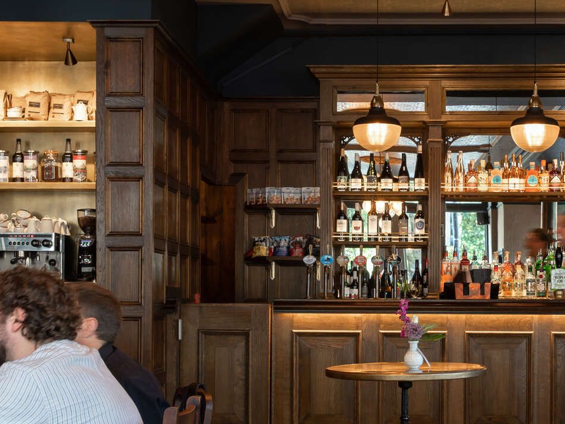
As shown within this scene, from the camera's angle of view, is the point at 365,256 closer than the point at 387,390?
No

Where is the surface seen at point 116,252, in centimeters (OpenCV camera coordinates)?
(-105, 26, 620)

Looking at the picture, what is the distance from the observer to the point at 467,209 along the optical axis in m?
8.67

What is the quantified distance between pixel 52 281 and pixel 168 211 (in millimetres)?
4002

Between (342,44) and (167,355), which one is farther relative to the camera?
(342,44)

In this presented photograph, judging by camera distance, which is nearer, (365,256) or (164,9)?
(164,9)

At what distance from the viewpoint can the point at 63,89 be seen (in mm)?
7310

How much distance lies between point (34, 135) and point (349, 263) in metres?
2.83

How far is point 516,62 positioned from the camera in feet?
27.5

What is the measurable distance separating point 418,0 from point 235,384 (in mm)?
3438

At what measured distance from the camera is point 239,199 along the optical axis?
8.80 m

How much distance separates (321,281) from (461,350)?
82.0 inches

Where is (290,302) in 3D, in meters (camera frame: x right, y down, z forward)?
(0.06, 0.62, 6.53)

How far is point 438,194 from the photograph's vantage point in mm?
8123

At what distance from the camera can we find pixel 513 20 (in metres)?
8.23

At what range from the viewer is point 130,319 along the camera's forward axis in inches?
244

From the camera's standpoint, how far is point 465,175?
26.9ft

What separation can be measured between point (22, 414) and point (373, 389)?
4484 mm

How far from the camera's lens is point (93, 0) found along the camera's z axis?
6.33m

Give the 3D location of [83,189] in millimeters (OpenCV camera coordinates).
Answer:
(-1396, -158, 6913)

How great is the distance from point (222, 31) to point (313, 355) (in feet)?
9.08
